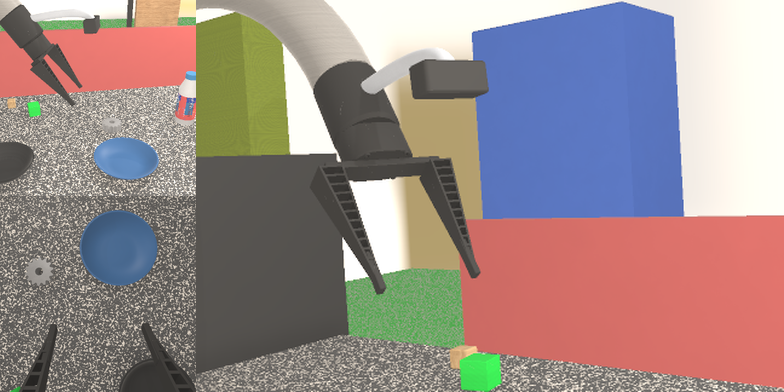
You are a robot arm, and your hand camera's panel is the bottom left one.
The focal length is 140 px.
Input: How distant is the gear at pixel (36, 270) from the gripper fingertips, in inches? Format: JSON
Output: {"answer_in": 6.8}
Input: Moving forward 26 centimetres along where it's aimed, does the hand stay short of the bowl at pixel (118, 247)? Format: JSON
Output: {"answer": false}
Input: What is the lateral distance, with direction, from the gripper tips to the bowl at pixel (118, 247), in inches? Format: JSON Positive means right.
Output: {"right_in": 1.9}
